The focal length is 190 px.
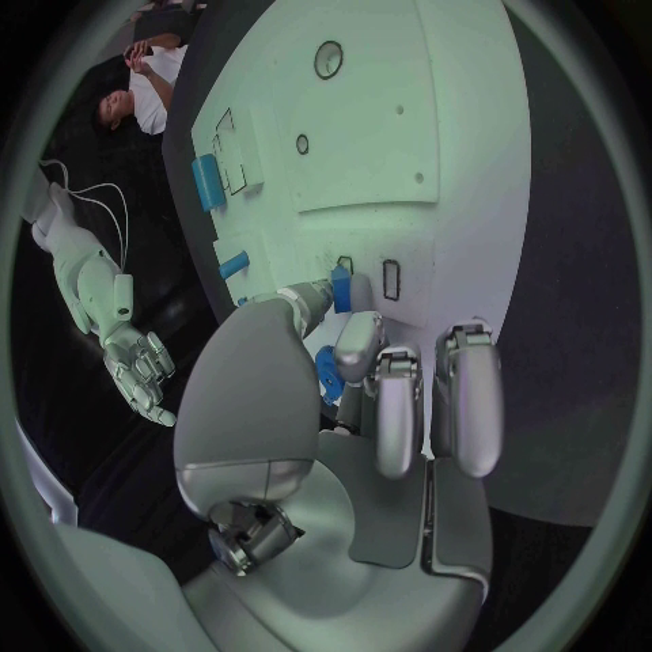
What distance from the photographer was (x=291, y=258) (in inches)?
7.11

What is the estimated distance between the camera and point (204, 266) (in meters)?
0.373

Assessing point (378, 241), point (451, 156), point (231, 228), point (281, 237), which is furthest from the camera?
point (231, 228)

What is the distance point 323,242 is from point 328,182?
0.127ft

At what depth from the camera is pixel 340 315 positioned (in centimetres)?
17.9

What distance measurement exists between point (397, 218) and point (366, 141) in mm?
43

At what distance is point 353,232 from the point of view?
0.124 metres

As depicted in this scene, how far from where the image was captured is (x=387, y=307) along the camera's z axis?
0.134 metres

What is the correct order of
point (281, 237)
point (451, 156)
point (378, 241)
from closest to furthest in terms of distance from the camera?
1. point (451, 156)
2. point (378, 241)
3. point (281, 237)

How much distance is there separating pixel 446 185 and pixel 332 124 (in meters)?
0.077

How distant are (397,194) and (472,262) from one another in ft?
0.183

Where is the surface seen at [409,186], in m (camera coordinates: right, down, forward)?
(0.045, -0.063, 0.087)

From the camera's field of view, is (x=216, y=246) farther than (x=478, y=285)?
Yes

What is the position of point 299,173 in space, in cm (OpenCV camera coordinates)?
(-2.3, -9.4, 12.3)

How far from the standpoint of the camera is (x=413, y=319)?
12.5 centimetres

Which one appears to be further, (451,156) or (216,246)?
(216,246)

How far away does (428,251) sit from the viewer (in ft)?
0.329

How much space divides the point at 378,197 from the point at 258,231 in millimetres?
147

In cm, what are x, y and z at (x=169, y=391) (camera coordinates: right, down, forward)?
(-80.4, 26.3, 69.6)

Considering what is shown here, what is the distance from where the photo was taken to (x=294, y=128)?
107 mm

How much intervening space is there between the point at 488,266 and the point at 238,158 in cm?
21.4

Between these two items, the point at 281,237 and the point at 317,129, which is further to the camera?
the point at 281,237

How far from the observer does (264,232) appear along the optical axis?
0.189 metres
